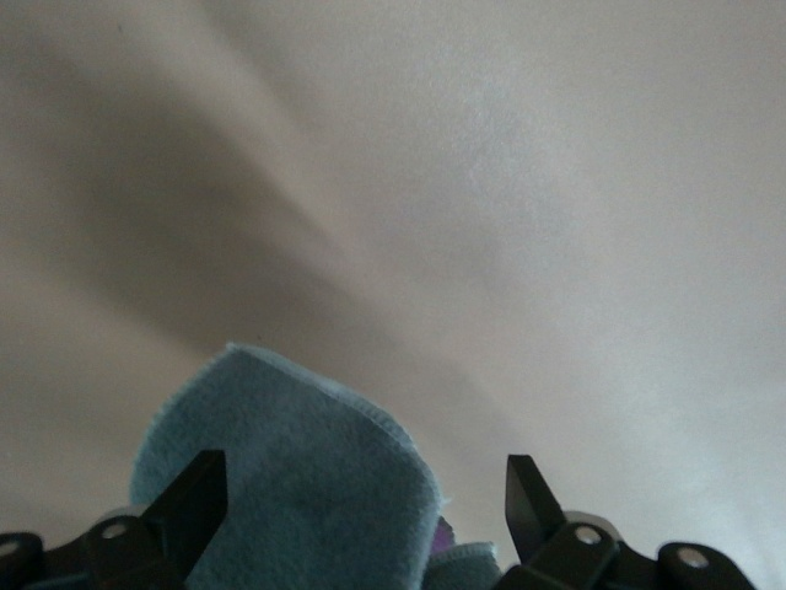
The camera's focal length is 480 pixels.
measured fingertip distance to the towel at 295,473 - 3 centimeters
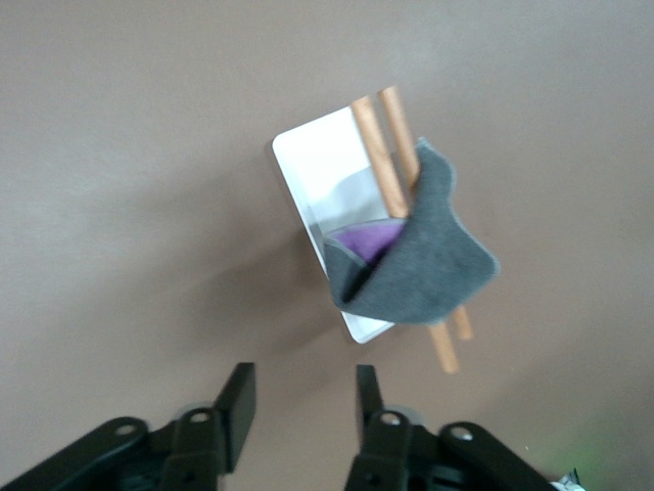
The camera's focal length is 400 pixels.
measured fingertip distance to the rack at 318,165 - 29 centimeters
